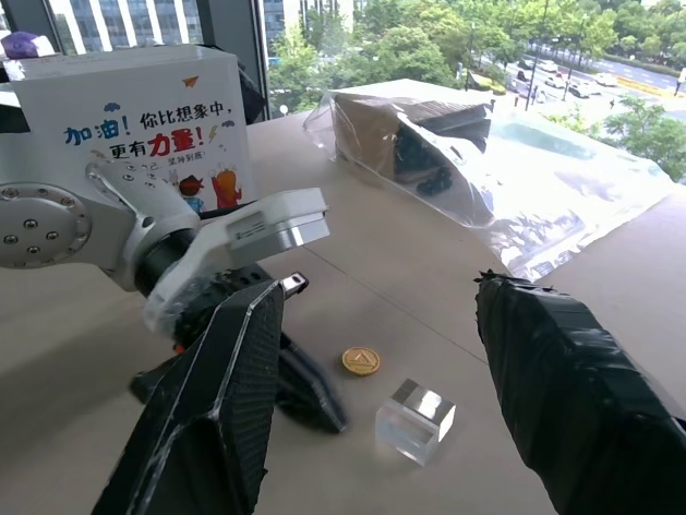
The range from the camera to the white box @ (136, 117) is 33.1 centimeters.
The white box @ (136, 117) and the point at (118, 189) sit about 12.4 centimeters from each other.
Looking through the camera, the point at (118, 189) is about 23.5 centimeters away.
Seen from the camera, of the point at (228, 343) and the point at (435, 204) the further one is the point at (435, 204).
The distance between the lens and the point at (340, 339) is 27.9 centimeters.
